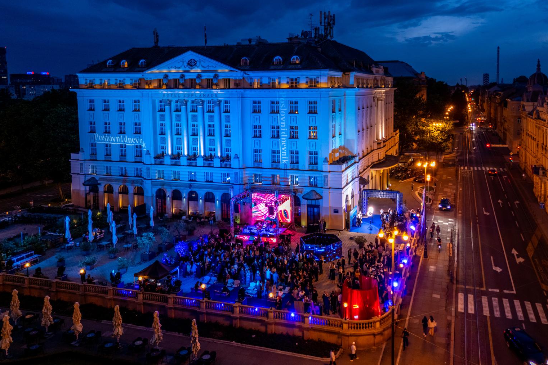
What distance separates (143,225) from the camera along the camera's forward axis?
58.5m

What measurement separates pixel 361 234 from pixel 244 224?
540 inches

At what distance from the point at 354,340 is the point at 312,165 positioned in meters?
29.1

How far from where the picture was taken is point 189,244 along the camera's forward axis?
46.1m

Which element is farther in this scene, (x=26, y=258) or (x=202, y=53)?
(x=202, y=53)

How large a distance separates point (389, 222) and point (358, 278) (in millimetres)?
22061

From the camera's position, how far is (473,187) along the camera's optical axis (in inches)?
3156

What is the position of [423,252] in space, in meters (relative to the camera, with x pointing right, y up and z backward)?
(13.75, -6.41, -47.87)

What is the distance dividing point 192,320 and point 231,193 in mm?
27790

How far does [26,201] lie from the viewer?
76169mm

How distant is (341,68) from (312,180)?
49.4 ft

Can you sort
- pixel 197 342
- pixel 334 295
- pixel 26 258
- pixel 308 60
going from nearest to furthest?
pixel 197 342
pixel 334 295
pixel 26 258
pixel 308 60

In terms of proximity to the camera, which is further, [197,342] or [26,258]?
[26,258]

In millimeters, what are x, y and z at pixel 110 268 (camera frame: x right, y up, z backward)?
(-14192, -7471, -45072)

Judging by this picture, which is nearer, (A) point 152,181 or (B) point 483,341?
(B) point 483,341

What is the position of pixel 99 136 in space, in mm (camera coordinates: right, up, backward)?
(-22540, 5998, -67160)

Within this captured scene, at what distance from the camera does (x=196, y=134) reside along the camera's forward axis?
204ft

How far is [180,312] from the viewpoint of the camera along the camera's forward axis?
114 ft

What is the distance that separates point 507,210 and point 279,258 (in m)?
36.5

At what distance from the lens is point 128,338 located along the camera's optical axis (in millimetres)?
32137

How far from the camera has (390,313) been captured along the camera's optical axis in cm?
3226

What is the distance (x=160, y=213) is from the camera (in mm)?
63956

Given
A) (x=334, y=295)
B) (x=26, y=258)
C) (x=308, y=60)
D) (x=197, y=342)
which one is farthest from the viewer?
(x=308, y=60)
